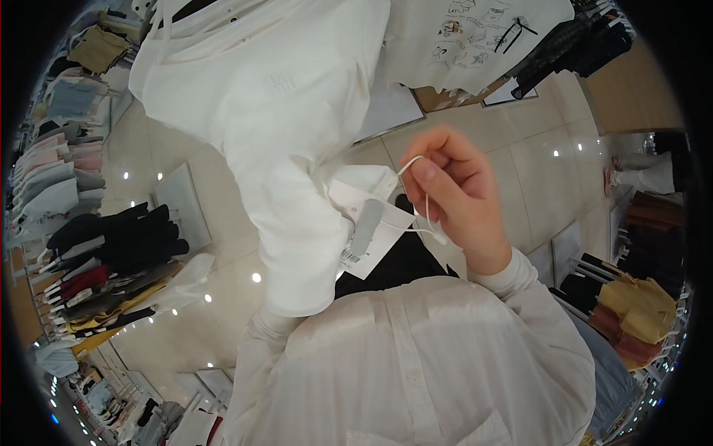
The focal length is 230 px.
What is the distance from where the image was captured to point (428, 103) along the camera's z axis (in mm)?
1081

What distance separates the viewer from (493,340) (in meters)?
0.172

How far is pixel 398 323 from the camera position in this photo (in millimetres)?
223

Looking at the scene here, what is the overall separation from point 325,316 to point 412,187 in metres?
0.171

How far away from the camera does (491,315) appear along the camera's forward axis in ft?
0.640

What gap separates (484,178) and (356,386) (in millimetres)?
196

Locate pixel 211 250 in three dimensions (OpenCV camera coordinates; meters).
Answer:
(-1.015, 0.136, 1.409)

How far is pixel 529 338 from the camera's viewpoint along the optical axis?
0.161 m

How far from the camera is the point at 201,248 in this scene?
1408mm

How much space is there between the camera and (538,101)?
1.105 metres

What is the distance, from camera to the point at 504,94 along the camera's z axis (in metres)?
1.105

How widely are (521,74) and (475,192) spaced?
0.955 m

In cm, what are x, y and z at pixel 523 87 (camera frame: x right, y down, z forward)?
(70.9, -60.3, 59.9)

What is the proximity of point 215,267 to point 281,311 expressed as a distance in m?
1.547

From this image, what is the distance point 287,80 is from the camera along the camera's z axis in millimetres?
275

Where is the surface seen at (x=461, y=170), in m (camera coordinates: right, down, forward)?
(0.077, -0.043, 0.146)
